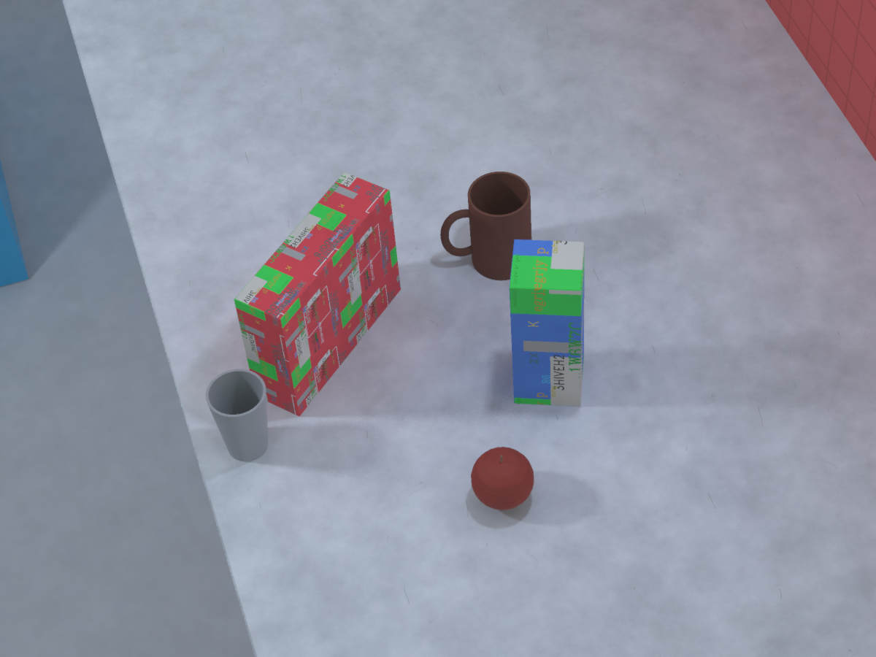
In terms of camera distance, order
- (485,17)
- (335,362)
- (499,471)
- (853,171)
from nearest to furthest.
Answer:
1. (499,471)
2. (335,362)
3. (853,171)
4. (485,17)

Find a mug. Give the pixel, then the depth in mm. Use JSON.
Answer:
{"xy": [493, 223], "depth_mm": 2108}

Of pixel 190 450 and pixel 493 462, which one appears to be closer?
pixel 493 462

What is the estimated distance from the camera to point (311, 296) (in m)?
1.981

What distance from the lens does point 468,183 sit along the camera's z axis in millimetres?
2290

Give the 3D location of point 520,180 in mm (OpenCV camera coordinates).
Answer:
(97, -173, 2135)

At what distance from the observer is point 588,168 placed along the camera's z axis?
7.529 ft

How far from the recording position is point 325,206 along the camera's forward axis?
2.041 m

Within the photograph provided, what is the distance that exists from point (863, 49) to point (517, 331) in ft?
1.985

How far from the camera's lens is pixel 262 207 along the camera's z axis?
2.284 metres

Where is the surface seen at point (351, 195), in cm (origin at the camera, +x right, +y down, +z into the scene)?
(-9.7, -14.9, 204.9)

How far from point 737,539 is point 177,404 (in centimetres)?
133.5

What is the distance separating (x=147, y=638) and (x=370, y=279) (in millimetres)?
913

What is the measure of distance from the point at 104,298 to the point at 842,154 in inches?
56.27

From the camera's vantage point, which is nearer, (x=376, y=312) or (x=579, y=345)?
(x=579, y=345)

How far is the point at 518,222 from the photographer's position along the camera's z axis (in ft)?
6.941

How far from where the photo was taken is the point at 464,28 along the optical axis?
8.127ft

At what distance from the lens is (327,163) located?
2327mm
